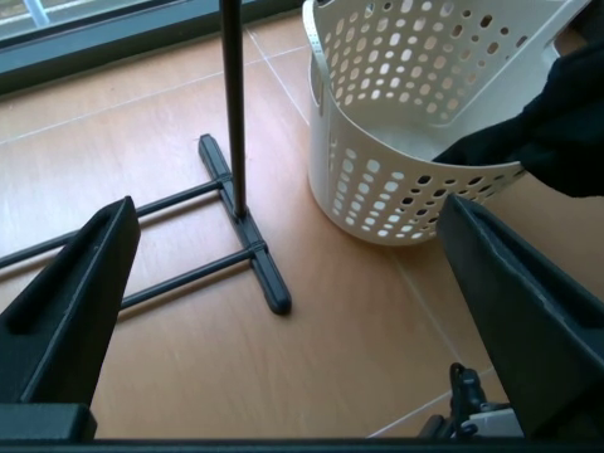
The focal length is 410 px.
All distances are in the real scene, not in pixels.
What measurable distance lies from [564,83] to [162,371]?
2.240 ft

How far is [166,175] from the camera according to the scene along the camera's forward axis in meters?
0.83

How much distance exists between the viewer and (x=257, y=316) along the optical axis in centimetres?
72.1

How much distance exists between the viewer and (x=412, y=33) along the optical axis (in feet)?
2.54

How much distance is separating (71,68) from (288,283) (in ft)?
2.27

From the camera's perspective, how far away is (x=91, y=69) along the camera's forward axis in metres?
0.91

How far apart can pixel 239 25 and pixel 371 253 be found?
51.1 cm

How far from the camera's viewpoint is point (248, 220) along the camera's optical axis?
770 mm

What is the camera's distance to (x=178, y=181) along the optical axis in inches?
32.43

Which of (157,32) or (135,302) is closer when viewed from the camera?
(135,302)

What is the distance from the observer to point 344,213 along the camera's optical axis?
29.02 inches

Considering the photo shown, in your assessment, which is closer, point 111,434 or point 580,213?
point 111,434

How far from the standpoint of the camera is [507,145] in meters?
0.58

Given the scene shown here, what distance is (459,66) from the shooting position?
2.634 ft

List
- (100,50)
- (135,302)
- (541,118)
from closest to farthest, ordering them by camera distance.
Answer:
(541,118)
(135,302)
(100,50)

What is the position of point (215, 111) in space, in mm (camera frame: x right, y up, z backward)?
(-194, 259, -909)

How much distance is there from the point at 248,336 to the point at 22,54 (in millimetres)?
779

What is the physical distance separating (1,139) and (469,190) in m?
0.90

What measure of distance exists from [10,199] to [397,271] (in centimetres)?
76.7

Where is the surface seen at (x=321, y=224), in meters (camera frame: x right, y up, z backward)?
(0.037, 0.004, -0.821)

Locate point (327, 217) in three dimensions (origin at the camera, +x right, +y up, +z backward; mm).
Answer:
(50, 19, -830)

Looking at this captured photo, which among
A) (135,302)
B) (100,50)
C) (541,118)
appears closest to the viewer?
(541,118)

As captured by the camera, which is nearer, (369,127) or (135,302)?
(135,302)
